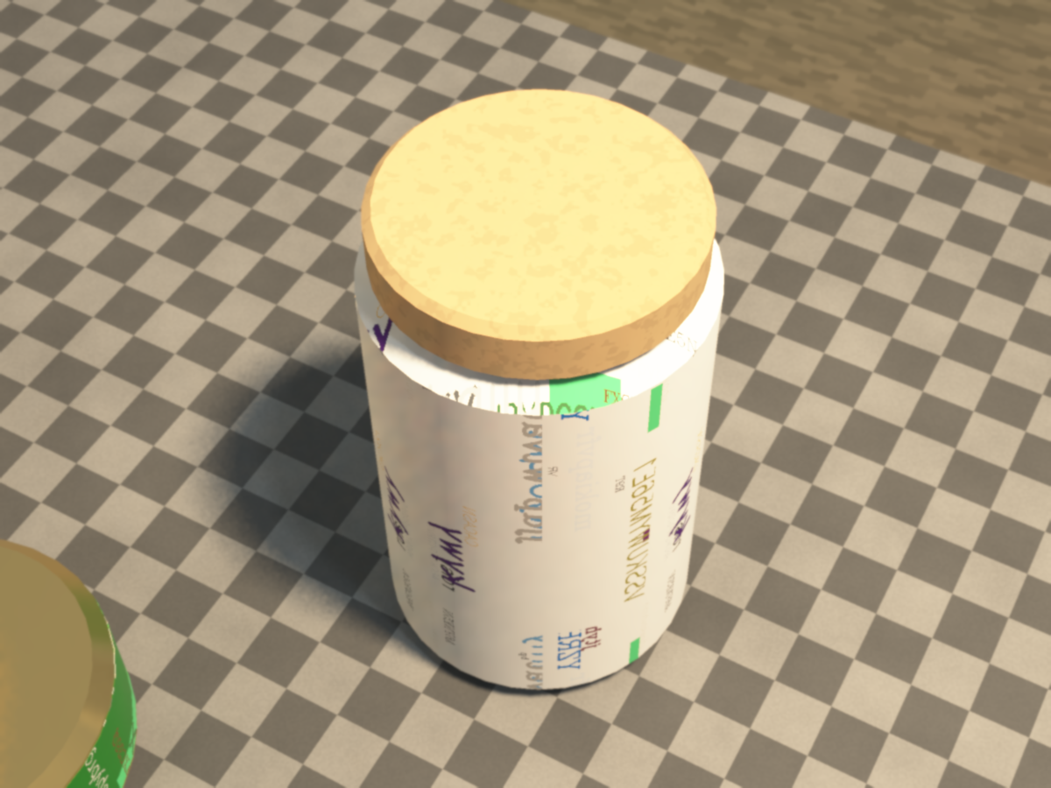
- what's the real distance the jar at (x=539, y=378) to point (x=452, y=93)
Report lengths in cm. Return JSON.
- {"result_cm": 25.5}
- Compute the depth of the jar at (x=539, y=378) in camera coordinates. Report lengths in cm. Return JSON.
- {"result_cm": 30.5}
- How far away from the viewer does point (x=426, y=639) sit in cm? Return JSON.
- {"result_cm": 39.8}
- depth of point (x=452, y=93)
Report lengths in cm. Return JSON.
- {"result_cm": 53.9}
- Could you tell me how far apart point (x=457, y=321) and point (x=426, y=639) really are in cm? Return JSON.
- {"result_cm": 12.4}
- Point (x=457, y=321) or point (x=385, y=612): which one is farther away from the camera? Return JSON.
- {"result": "point (x=385, y=612)"}
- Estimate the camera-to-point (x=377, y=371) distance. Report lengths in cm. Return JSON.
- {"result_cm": 32.8}
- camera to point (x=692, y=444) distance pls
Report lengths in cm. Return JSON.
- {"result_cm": 34.7}
